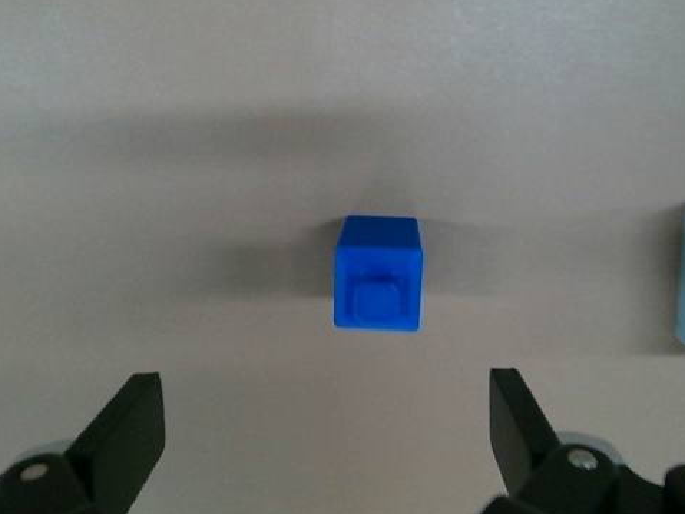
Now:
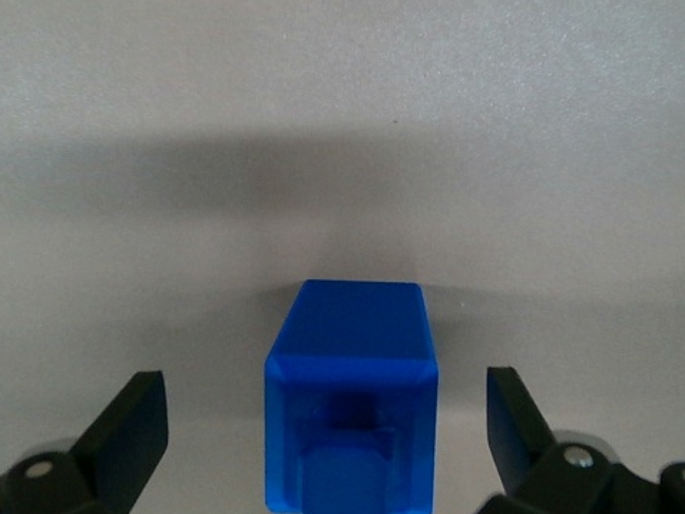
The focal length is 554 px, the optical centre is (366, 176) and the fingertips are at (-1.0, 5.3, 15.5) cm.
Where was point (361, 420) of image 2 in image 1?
[383, 277]
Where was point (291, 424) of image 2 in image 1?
[350, 278]
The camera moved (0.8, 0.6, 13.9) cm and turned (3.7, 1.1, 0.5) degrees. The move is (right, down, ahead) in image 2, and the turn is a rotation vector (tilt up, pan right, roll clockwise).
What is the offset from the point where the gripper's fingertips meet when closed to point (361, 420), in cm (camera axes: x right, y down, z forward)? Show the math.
Same point in image 1: (383, 277)
Lens distortion: small
With the camera's turn undone = (383, 277) rotated by (-3.7, -1.1, -0.5) degrees = (374, 314)
Parallax in y = 314 - 420 = -106 px
Pixels from centre = 314 - 176 = 138 px
Depth = (focal length · move down - pixels from centre · move ahead) / parallax = (554 · 0.6 - 138 · 13.9) / (-106) = (332.4 - 1918.2) / (-106) = -1585.8 / (-106) = 15.0 cm
Right of the camera = (x - centre x) · depth / focal length = (361 - 366) · 15.0 / 554 = -0.1 cm
Down from the camera = (y - centre y) · depth / focal length = (420 - 176) · 15.0 / 554 = 6.6 cm
From the fingertips = (right, down, depth) - fingertips = (-0.1, 6.6, 15.0) - (-1.0, 5.3, 15.5) = (0.9, 1.3, -0.5) cm
Between the fingers? maybe
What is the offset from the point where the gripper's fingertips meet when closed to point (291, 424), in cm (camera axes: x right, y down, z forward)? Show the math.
Same point in image 1: (350, 278)
Lens distortion: small
With the camera's turn undone = (350, 278) rotated by (-3.7, -1.1, -0.5) degrees = (340, 316)
Parallax in y = 316 - 424 = -108 px
Pixels from centre = 316 - 176 = 140 px
Depth = (focal length · move down - pixels from centre · move ahead) / parallax = (554 · 0.6 - 140 · 13.9) / (-108) = (332.4 - 1946) / (-108) = -1613.6 / (-108) = 14.9 cm
Right of the camera = (x - centre x) · depth / focal length = (291 - 366) · 14.9 / 554 = -2.0 cm
Down from the camera = (y - centre y) · depth / focal length = (424 - 176) · 14.9 / 554 = 6.7 cm
From the fingertips = (right, down, depth) - fingertips = (-2.0, 6.7, 14.9) - (-1.0, 5.3, 15.5) = (-1.0, 1.4, -0.6) cm
Between the fingers? maybe
